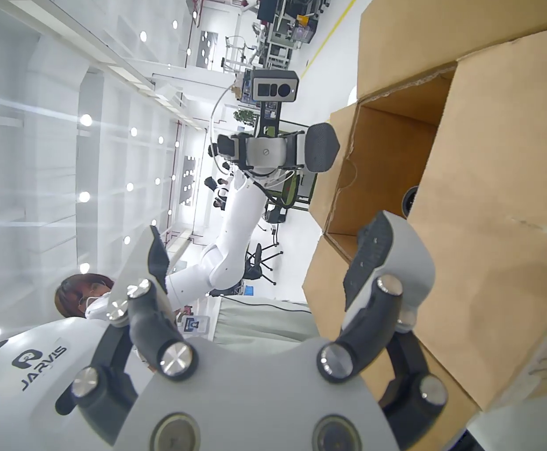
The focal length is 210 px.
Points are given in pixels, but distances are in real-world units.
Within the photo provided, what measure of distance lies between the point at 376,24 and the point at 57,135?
5021mm

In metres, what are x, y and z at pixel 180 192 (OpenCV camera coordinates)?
(-2.866, -0.966, 6.216)

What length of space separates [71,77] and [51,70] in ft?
1.140

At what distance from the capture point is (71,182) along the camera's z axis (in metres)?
3.599

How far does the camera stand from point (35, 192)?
3.054 meters

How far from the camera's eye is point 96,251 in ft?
14.169

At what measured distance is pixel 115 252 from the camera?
4822mm

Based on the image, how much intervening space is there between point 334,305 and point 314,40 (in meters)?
4.551

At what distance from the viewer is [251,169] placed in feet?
1.004

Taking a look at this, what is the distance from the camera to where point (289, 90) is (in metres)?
0.285

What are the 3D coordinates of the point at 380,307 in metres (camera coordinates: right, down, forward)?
(0.035, 0.027, 0.070)

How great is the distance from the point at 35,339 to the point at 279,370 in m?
0.438

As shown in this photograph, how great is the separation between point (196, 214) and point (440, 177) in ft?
20.907

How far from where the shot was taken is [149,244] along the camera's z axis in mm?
99

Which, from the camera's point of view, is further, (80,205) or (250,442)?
(80,205)

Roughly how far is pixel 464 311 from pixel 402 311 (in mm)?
111

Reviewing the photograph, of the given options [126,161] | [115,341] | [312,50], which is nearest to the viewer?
[115,341]

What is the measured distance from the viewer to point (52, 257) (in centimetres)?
350.9

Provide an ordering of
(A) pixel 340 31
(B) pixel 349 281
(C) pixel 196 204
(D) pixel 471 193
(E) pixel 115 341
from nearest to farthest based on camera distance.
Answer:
1. (E) pixel 115 341
2. (B) pixel 349 281
3. (D) pixel 471 193
4. (A) pixel 340 31
5. (C) pixel 196 204

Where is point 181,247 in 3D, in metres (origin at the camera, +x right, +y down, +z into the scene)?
(-2.647, 0.628, 5.856)

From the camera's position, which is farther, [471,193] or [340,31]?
[340,31]

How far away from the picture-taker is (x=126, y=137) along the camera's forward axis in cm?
446.8

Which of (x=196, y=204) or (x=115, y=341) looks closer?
(x=115, y=341)
